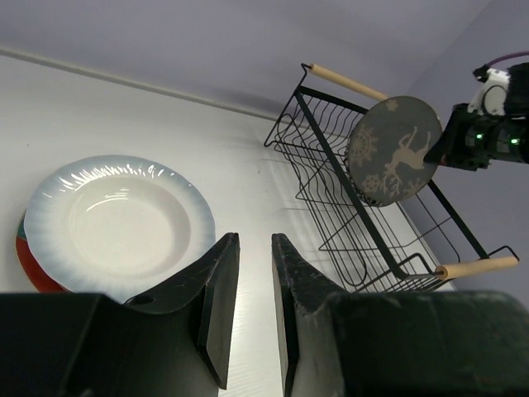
### Estimate the grey deer plate at column 393, row 149's real width, not how big it looks in the image. Reply in plain English.
I'd put it at 140 millimetres.

### The grey deer plate at column 393, row 149 and the red plate at column 29, row 256: distance? Reply in plain English.
Straight line: 556 millimetres.

### I'm trying to figure out if the grey deer plate at column 393, row 149 or the white plate at column 116, row 227 is closer to the camera. Which? Reply in plain English.
I'd say the white plate.

### Report the depth value at the red plate at column 29, row 256. Reply in plain English.
Depth: 338 millimetres.

